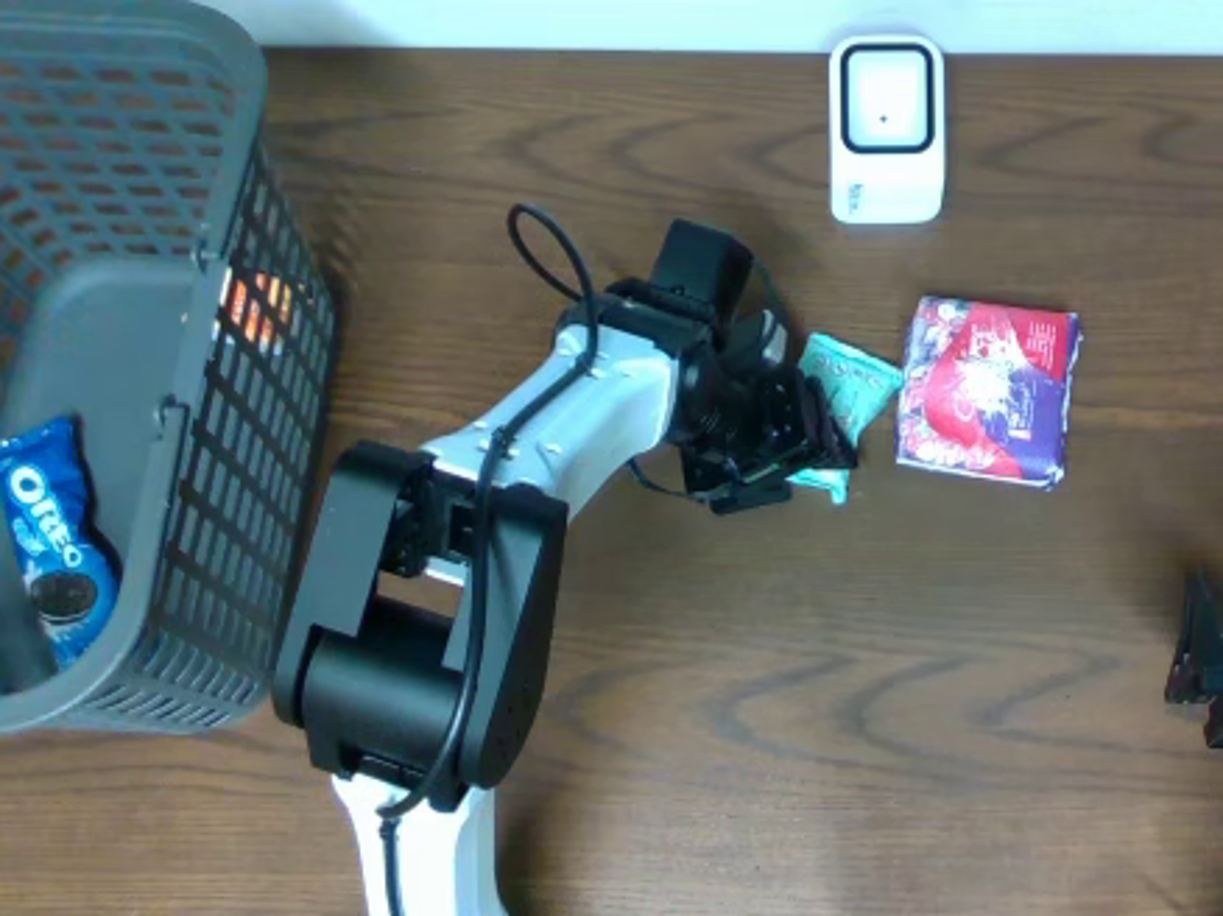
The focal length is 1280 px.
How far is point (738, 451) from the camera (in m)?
0.82
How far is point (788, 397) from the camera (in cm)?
83.4
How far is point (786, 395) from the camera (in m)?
0.84
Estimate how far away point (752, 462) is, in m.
0.83
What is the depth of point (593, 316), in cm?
68.1
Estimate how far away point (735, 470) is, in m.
0.84
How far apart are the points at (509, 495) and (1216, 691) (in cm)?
41.8
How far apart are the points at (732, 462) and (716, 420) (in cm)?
4.3
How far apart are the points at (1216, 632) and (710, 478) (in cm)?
33.6
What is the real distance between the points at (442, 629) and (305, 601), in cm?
5.4
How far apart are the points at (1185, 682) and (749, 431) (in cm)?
30.5
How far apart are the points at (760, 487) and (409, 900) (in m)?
0.36
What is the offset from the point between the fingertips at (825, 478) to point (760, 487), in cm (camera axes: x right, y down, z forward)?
-4.4, 0.7, -7.5
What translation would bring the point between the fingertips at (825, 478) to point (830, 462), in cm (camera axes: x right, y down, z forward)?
0.2, -0.9, -9.1
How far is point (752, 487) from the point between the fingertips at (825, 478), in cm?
9.2
